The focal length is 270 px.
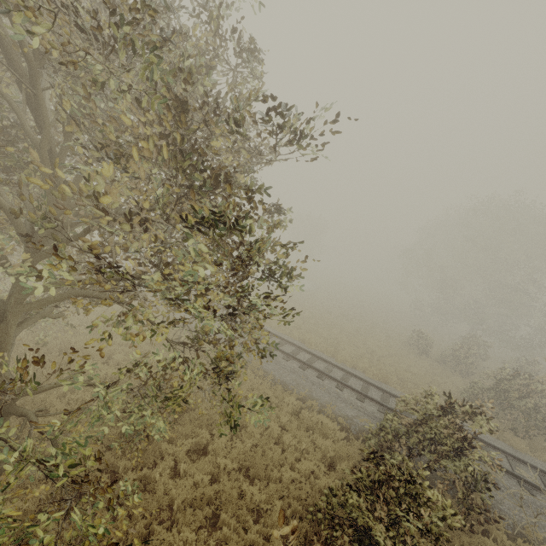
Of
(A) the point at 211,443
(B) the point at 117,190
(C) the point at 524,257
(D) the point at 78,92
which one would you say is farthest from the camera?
(C) the point at 524,257

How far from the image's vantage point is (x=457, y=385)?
1894 cm

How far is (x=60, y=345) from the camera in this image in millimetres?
10602

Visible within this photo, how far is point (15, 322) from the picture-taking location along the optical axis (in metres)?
5.08

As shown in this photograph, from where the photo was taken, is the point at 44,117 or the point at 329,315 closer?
the point at 44,117

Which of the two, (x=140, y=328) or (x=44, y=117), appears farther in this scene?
(x=44, y=117)

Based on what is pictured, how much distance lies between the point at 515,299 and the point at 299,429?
27557 mm

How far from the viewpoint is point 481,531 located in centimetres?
836

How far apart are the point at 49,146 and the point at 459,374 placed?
2599 centimetres

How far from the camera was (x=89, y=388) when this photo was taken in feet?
27.3

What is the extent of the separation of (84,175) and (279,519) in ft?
16.9

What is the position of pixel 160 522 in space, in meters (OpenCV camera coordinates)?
(-2.52, 5.60, 6.13)

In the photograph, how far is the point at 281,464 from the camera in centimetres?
859

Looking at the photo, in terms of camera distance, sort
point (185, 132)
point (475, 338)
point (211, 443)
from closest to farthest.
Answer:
point (185, 132)
point (211, 443)
point (475, 338)

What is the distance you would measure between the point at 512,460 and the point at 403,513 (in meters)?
10.3

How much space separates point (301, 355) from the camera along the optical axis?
15273 mm

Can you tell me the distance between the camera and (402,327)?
3084cm

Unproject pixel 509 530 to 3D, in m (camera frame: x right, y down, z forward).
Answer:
(7.35, 7.99, 8.48)

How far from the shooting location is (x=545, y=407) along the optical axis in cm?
1442

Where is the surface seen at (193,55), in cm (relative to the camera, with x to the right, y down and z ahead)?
(-113, -308, 387)

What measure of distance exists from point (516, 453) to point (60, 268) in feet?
59.7

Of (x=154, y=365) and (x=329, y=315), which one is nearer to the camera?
(x=154, y=365)
